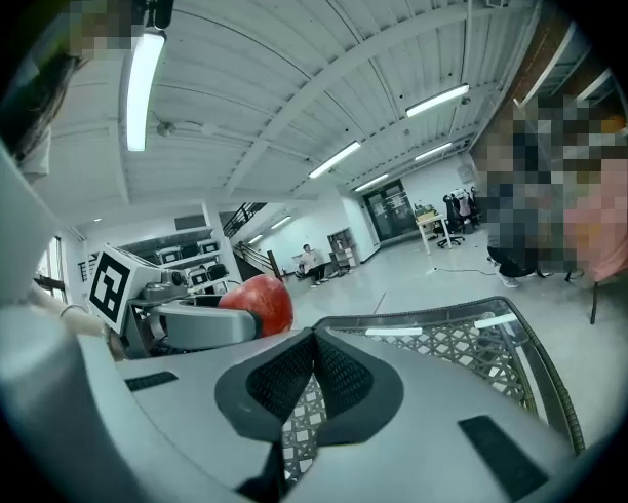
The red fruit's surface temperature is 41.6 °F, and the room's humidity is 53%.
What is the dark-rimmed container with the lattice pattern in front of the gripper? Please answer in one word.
Basket
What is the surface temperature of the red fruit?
The red fruit's surface temperature is 41.6 °F.
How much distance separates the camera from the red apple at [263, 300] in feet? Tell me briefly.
From where the picture was taken, the red apple at [263, 300] is about 0.4 feet away.
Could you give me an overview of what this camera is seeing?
The view is a wide fisheye shot of a large indoor workspace with a white ceiling, long bright lights and a pale floor. Gripper jaws fill the foreground, with a dark lattice-patterned basket just beyond them and a round red object held at another gripper on the left. People, shelves, a desk and a staircase can be seen further back.
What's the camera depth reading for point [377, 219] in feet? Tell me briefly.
Along the camera's viewing axis, point [377, 219] is 17.8 feet out.
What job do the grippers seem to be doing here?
They seem to be handling a red fruit, probably to place it in the basket.
